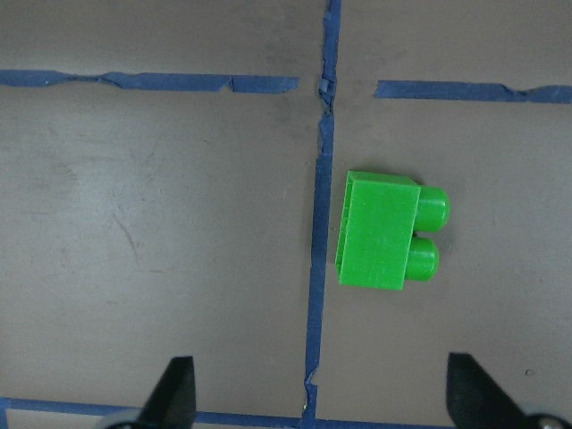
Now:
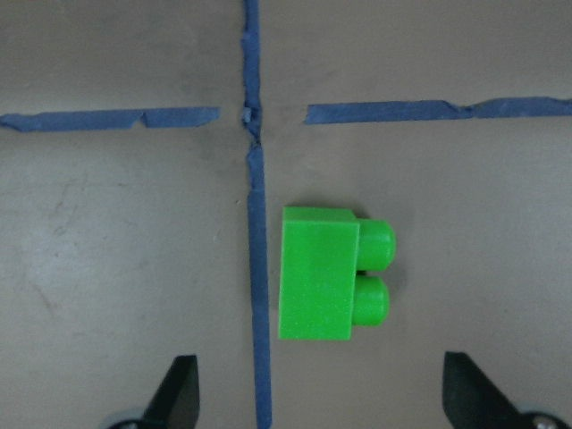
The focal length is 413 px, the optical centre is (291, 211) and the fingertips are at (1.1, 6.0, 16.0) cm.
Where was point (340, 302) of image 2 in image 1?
[397, 256]
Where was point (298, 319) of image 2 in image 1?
[359, 268]
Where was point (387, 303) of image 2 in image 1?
[437, 261]
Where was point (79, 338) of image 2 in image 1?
[156, 274]
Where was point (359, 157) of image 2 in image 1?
[421, 130]
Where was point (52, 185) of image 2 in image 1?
[145, 138]
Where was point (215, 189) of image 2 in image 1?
[289, 151]
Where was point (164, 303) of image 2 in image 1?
[234, 249]
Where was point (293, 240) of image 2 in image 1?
[360, 198]
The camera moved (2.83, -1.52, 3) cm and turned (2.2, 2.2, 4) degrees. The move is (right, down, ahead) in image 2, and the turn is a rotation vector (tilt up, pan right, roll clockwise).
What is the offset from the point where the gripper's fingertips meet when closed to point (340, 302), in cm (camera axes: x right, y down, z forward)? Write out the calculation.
In image 1: (397, 256)
Lens distortion: small
Without the rotation = (397, 256) rotated by (-2.2, -2.2, -4) degrees = (384, 265)
Parallax in x = 384 - 340 = 44 px
Pixels from centre = 384 - 291 = 93 px
Depth = (focal length × move right - pixels from centre × move ahead) / parallax = (413 × 2.83 - 93 × 3) / 44 = (1168.79 - 279) / 44 = 889.79 / 44 = 20.2 cm
Right of the camera = (x - centre x) × depth / focal length = (340 - 291) × 20.2 / 413 = 2.4 cm
Down from the camera = (y - centre y) × depth / focal length = (302 - 211) × 20.2 / 413 = 4.5 cm
From the fingertips = (right, down, depth) - fingertips = (2.4, 4.5, 20.2) - (1.1, 6.0, 16.0) = (1.3, -1.5, 4.2) cm
If I closed now, would that point be between the fingertips? no
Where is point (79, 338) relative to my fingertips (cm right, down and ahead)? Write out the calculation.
In image 1: (156, 274)
Lens distortion: small
Without the rotation = (156, 274) rotated by (-2.2, -2.2, -4) degrees = (143, 301)
Parallax in x = 143 - 79 = 64 px
Pixels from centre = 143 - 291 = -148 px
Depth = (focal length × move right - pixels from centre × move ahead) / parallax = (413 × 2.83 - (-148) × 3) / 64 = (1168.79 - (-444)) / 64 = 1612.79 / 64 = 25.2 cm
Right of the camera = (x - centre x) × depth / focal length = (79 - 291) × 25.2 / 413 = -12.9 cm
Down from the camera = (y - centre y) × depth / focal length = (338 - 211) × 25.2 / 413 = 7.7 cm
From the fingertips = (right, down, depth) - fingertips = (-12.9, 7.7, 25.2) - (1.1, 6.0, 16.0) = (-14.0, 1.7, 9.2) cm
If I closed now, would that point be between the fingertips? no
